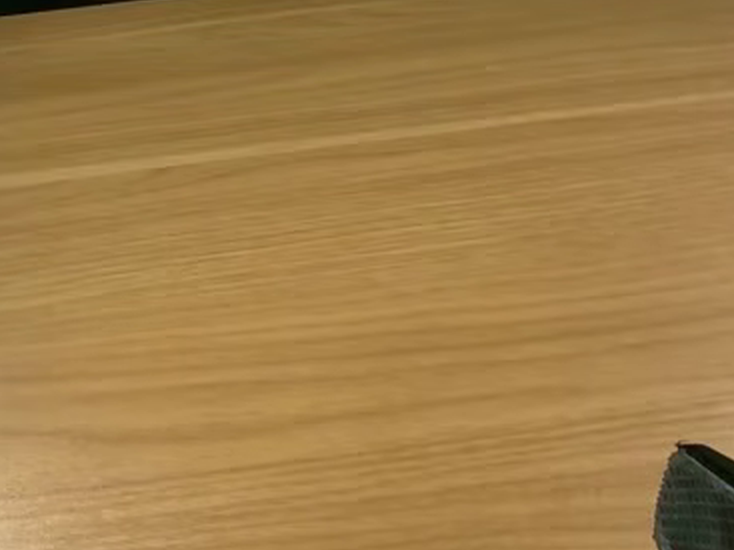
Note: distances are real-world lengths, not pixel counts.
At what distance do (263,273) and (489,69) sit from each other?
0.709 feet

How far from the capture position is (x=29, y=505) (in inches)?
10.00

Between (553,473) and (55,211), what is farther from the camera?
(55,211)

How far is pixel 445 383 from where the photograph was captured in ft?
0.958

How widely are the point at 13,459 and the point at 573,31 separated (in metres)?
0.413

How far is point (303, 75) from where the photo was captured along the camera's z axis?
470 mm

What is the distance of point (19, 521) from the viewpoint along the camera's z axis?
0.250m

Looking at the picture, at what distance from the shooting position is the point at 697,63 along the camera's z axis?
467 mm

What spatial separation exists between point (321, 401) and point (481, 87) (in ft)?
0.792

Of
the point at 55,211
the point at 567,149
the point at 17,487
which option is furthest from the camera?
the point at 567,149

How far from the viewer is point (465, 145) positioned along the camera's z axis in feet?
1.335

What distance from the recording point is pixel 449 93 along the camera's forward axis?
0.447 meters

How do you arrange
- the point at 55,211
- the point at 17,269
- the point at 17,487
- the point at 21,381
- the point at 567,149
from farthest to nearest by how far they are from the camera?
the point at 567,149 > the point at 55,211 > the point at 17,269 > the point at 21,381 > the point at 17,487

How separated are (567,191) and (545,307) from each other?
0.081 meters

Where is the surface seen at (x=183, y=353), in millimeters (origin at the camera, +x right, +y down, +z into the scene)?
(-72, 30, 303)

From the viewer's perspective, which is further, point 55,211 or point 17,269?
point 55,211

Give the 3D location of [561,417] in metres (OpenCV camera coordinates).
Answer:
(0.066, 0.048, 0.281)

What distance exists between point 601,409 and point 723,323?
2.67 inches

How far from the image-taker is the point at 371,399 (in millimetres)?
287

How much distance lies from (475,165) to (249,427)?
0.186m

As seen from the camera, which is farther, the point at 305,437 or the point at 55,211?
the point at 55,211

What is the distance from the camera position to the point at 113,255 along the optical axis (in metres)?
0.347

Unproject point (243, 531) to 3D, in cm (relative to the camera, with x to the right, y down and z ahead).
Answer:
(-3.9, 8.0, 24.9)
